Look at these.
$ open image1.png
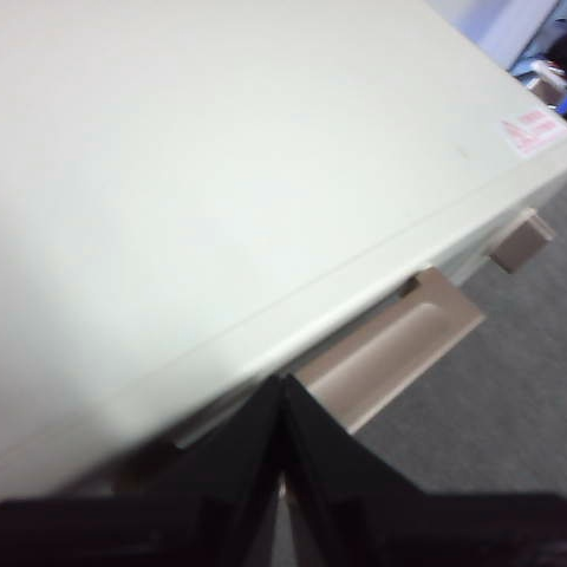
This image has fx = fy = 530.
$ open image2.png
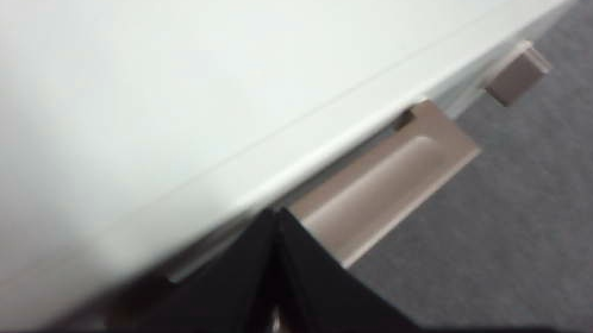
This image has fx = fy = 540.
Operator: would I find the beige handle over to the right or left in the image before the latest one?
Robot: Right
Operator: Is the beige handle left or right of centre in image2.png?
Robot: Right
